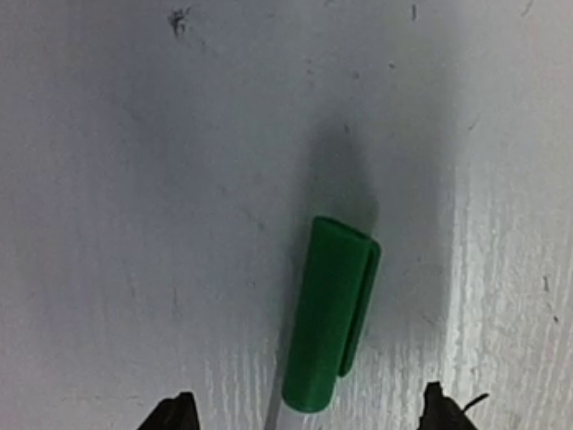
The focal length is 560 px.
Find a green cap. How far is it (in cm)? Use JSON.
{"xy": [344, 254], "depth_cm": 10.8}
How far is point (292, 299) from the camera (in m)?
0.12
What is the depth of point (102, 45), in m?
0.11
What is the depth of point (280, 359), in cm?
12.0
